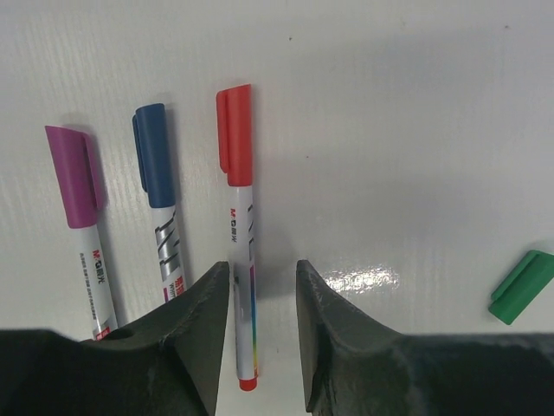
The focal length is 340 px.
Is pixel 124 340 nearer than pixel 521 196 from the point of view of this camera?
Yes

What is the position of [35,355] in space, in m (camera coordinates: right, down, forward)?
(-0.025, 0.015, 0.034)

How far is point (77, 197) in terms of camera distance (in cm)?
13.5

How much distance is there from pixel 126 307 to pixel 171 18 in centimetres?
12.7

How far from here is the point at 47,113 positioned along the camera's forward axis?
136 mm

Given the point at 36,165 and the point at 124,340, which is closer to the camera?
the point at 124,340

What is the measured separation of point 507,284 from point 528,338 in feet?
0.515

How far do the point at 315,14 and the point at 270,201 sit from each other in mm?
80

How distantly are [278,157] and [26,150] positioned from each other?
0.105 metres

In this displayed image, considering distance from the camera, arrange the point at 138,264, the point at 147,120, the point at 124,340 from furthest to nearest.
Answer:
1. the point at 138,264
2. the point at 147,120
3. the point at 124,340

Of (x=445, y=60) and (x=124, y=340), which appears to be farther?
(x=445, y=60)

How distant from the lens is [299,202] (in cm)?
15.3

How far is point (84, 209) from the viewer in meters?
0.137

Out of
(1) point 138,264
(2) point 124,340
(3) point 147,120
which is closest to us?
(2) point 124,340

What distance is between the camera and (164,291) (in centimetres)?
14.8

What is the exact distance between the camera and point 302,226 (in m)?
0.155

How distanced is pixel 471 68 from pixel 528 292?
0.110m

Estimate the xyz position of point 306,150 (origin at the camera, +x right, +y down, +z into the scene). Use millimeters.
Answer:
(11, -27, 148)

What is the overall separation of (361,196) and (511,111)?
0.078 m

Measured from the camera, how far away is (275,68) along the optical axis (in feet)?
0.459

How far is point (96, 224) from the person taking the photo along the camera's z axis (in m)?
0.144

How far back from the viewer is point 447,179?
15.6 centimetres

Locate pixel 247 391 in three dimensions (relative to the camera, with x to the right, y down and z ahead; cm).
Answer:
(-1.7, 8.8, 16.3)
